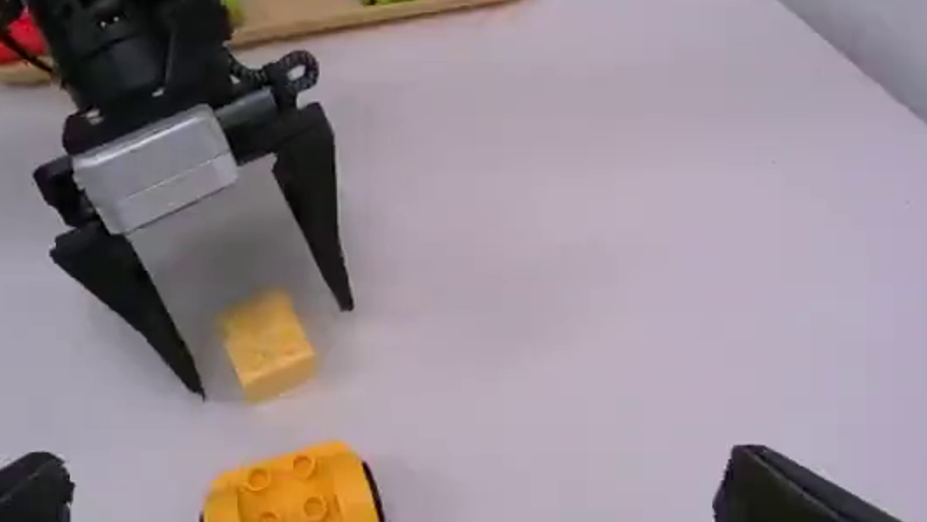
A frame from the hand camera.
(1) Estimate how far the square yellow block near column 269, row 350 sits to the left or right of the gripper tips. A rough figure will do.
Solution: To line the gripper up with the square yellow block near column 269, row 350, it needs to move 0.05 m left.
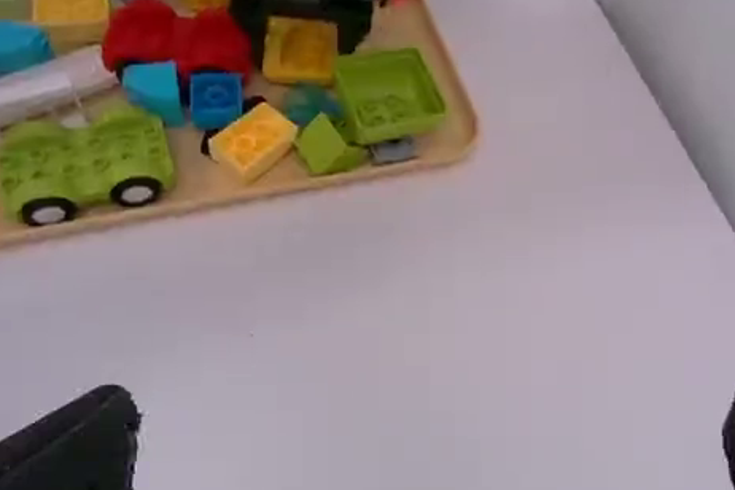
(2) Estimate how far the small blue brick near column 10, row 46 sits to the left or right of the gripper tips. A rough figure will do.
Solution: To line the gripper up with the small blue brick near column 10, row 46, it needs to move 0.27 m left.
